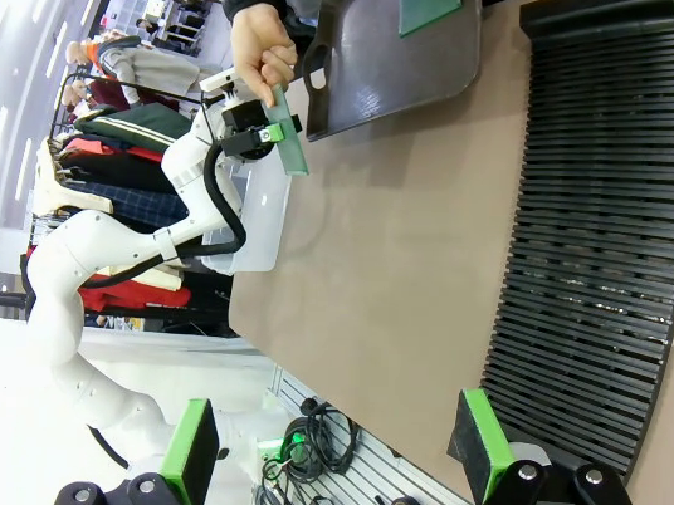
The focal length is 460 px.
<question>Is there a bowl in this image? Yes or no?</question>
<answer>no</answer>
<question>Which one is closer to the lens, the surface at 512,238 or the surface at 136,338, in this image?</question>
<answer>surface at 512,238</answer>
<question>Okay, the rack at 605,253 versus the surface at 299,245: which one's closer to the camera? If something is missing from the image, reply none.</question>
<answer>rack at 605,253</answer>
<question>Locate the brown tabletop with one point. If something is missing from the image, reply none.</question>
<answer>391,240</answer>
